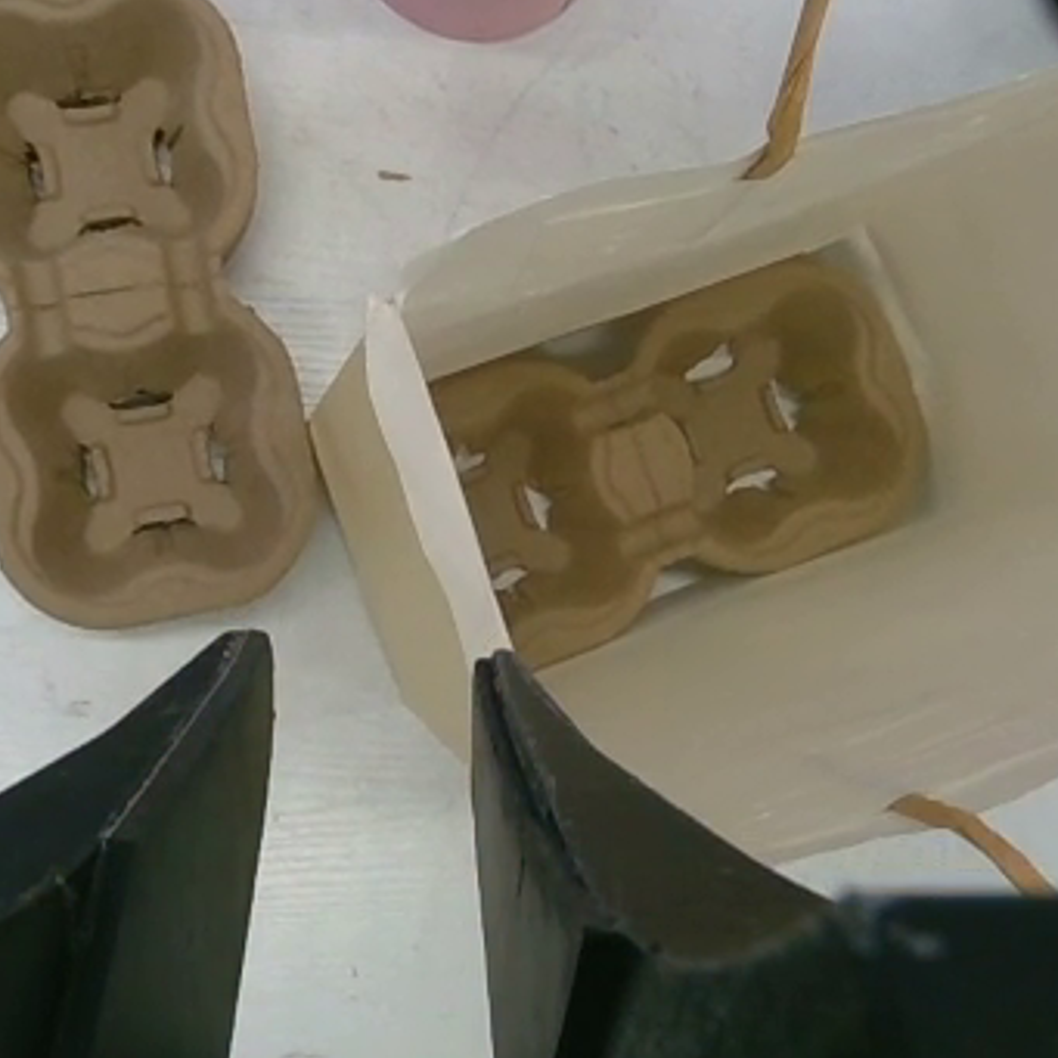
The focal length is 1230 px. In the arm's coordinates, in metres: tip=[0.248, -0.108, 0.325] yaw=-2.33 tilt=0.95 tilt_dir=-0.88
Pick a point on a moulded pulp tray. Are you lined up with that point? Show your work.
Moulded pulp tray: at (665, 463)
Spot straight below the gripper: (260, 614)
Offset right in the picture ≈ 0.144 m
Offset up in the picture ≈ 0.056 m
Picture right, in the arm's axes = (cos(yaw), sin(yaw)) = (cos(-2.33), sin(-2.33)) = (-0.688, -0.725)
Picture up, in the arm's axes = (-sin(yaw), cos(yaw)) = (0.725, -0.688)
Move = offset right × picture right + offset up × picture up = 0.144 × (-0.688, -0.725) + 0.056 × (0.725, -0.688) = (-0.058, -0.143) m
Goal = tip + move = (0.248, -0.108) + (-0.058, -0.143) = (0.190, -0.251) m
Length of the move = √((-0.058)² + (-0.143)²) = 0.154 m
Lined up (within 0.02 m)? 0.154 ≥ 0.02, so no
